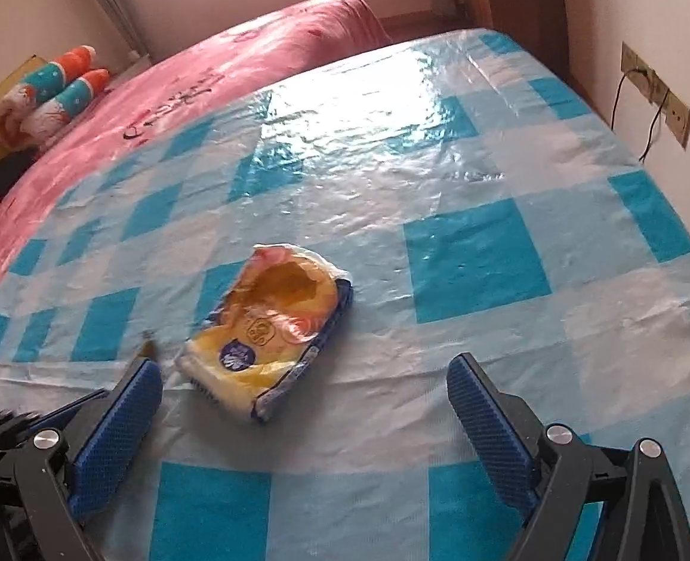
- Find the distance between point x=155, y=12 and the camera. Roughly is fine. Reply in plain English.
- Depth: 1.94 m.
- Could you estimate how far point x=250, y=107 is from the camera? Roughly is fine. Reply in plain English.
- It's about 0.33 m away.
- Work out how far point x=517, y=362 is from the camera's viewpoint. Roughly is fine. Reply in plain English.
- Close to 0.12 m.
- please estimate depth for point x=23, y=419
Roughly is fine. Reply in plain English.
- Depth: 0.12 m.
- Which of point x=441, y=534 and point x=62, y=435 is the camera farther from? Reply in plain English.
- Point x=441, y=534 is farther.
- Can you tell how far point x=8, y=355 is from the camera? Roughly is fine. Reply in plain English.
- 0.23 m from the camera.
